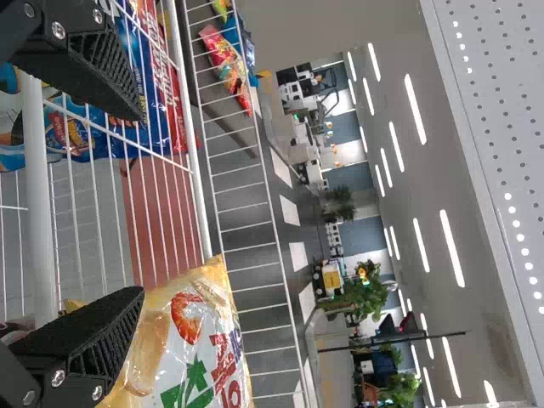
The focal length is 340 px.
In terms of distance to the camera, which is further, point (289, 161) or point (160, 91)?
point (289, 161)

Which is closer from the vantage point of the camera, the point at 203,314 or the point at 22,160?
the point at 203,314

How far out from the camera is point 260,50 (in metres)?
2.198

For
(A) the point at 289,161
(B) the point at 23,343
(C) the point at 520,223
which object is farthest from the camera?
(A) the point at 289,161

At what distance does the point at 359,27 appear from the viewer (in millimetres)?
2102

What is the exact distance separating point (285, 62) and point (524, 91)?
2179mm

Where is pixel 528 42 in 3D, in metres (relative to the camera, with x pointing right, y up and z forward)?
(0.288, 0.183, 0.379)

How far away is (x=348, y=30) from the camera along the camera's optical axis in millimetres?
2116

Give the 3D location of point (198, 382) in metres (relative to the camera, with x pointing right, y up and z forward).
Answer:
(-0.058, -0.135, 0.248)

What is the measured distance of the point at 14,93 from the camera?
0.391m

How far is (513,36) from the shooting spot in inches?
15.07

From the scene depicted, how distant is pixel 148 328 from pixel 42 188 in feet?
0.375

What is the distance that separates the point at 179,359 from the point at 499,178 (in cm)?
37.4

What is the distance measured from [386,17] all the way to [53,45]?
2.343 m

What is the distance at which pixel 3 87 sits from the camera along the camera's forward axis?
0.388 m

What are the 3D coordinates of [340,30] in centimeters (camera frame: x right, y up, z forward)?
(40.8, 109.1, 210.6)

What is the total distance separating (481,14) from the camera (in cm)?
39.4

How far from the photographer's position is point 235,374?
305 millimetres

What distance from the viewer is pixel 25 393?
0.299 ft

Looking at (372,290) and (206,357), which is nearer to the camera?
(206,357)

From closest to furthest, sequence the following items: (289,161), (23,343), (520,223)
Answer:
(23,343) → (520,223) → (289,161)

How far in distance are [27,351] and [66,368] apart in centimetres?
1.4

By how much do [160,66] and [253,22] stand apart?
1.702 metres
